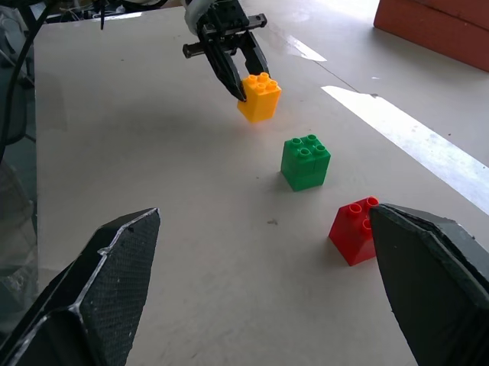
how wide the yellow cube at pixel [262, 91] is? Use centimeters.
3.4cm
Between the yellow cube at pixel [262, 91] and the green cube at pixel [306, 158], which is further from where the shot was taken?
I think the yellow cube.
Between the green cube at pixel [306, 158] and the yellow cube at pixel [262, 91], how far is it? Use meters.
Somewhere around 0.096m.
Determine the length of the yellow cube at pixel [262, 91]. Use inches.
Maybe 2.1in.
